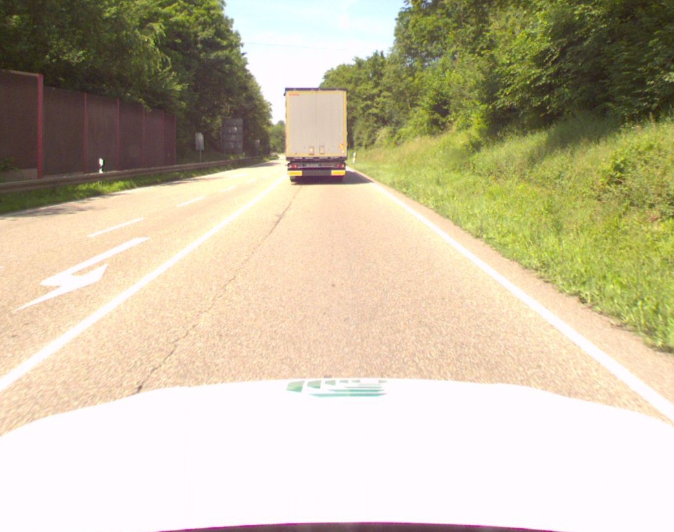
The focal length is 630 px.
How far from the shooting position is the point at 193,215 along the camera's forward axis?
14313 millimetres

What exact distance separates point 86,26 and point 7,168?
8.72 m

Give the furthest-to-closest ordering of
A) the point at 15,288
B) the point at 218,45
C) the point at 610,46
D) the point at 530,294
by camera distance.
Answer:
the point at 218,45 → the point at 610,46 → the point at 15,288 → the point at 530,294

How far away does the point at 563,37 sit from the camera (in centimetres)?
1800

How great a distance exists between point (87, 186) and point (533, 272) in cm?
2066

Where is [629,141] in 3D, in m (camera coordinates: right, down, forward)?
(5.37, -2.28, 11.38)

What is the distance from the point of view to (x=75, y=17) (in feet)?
85.9

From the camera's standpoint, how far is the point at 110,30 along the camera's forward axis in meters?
29.4

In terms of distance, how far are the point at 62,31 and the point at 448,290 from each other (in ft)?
84.5

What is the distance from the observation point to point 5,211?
16.6 meters

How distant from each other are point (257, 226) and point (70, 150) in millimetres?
17328

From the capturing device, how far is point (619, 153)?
38.8 ft

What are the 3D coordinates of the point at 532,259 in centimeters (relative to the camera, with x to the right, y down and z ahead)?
(242, -11, 796)

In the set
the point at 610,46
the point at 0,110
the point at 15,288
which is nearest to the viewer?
the point at 15,288

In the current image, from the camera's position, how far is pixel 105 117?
29.2 meters

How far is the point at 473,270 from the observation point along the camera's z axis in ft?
24.9

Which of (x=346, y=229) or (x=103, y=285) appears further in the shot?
(x=346, y=229)

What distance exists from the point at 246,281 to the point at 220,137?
2781 inches

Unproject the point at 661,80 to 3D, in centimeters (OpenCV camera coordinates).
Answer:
(691, -391, 1298)

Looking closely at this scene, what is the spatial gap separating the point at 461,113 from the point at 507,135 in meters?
10.7

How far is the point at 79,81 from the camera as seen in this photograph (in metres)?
31.4

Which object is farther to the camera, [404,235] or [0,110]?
[0,110]

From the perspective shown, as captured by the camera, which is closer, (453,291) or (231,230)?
(453,291)
